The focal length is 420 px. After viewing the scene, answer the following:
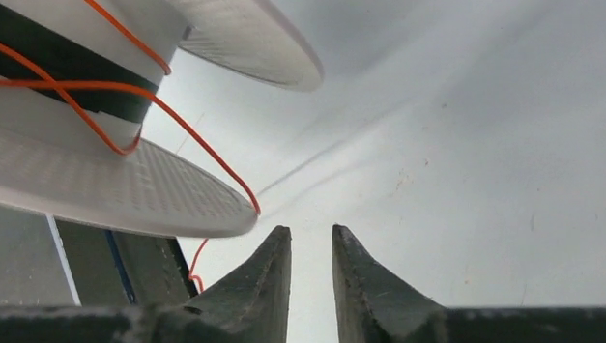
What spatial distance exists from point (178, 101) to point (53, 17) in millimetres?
240

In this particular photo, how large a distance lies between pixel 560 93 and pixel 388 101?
0.103 metres

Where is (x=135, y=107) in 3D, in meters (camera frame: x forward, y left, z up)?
(0.151, 0.060, 0.023)

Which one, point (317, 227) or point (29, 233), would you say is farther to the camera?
point (29, 233)

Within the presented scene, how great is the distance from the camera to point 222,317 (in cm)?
7.0

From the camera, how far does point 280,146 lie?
12.43 inches

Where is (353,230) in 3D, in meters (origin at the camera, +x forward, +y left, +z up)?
(0.287, -0.035, -0.041)

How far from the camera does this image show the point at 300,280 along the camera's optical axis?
300 millimetres

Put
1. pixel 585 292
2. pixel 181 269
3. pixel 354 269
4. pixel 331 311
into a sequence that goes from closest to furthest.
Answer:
pixel 354 269, pixel 585 292, pixel 331 311, pixel 181 269

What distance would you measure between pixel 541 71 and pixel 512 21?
0.037m

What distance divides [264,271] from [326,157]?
20.7 cm

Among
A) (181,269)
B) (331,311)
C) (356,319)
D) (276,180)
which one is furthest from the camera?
(181,269)

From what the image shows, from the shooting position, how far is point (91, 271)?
0.383m

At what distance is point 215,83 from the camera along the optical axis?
34.6 centimetres

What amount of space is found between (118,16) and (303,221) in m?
0.200

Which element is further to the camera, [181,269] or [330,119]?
[181,269]

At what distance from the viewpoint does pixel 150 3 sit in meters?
0.135

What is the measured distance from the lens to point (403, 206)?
274 mm

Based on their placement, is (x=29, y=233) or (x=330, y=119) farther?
(x=29, y=233)

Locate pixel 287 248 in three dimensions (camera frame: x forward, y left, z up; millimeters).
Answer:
(125, 5, -23)

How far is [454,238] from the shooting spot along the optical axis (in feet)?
0.848

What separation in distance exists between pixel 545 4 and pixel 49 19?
25.9cm

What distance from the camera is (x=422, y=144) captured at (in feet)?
0.890
